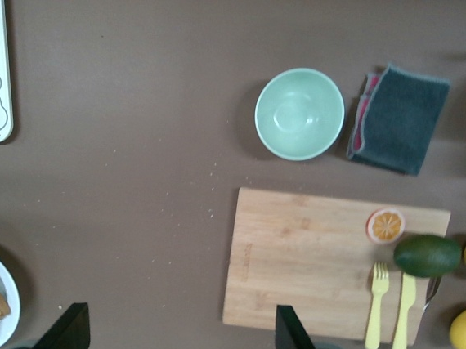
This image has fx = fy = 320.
**Question:** Find the avocado near (423,255) in the image. Is the white plate near (2,330) to the right or left of it?
a. left b. right
**Answer:** a.

**Question:** which way must the orange slice near (387,222) travel sideways to end up centred in the photo?
a. left b. right
**Answer:** a.

**Question:** On the image's horizontal axis, does the white plate near (2,330) fall left or right of the yellow knife near (409,292)?
a. right b. left
**Answer:** b.

**Question:** Does the white plate near (2,330) appear to the left or to the right of the yellow fork near (381,281) in the frame?
a. left b. right
**Answer:** a.

**Question:** In this photo, which way must the avocado near (423,255) travel vertically to reach the white plate near (2,330): up or down?
a. down b. up
**Answer:** a.

**Question:** Starting at the yellow fork near (381,281) in the picture, would you move down or up to reach the orange slice near (387,222)?
a. up b. down
**Answer:** a.

